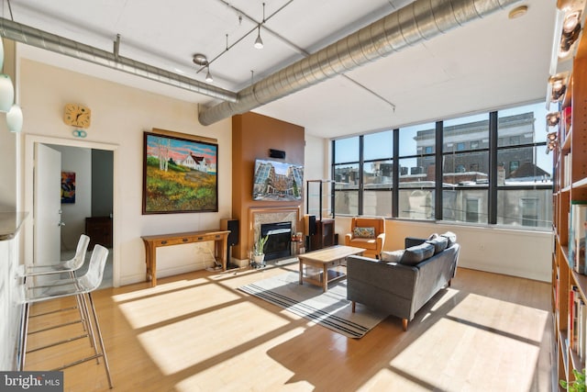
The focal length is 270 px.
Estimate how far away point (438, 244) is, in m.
3.552
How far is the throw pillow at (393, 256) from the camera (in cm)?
316.4
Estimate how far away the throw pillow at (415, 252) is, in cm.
302.1
